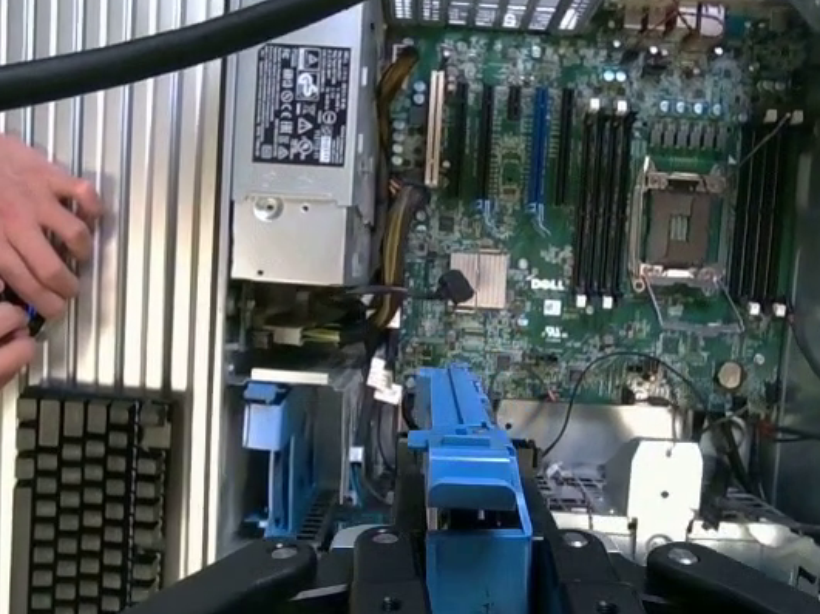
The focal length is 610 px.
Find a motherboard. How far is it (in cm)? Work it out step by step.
Pixel: (607, 172)
Endpoints: (586, 364), (602, 22)
Span in the image = √((602 - 586)² + (364 - 22)²) = 342 px
True span ≈ 26.9 cm
Depth = focal length · true span / span in the image = 610 · 26.9 / 342 = 48.0 cm
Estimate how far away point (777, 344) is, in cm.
48.8
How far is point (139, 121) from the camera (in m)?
0.498
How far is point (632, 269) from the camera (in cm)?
48.2
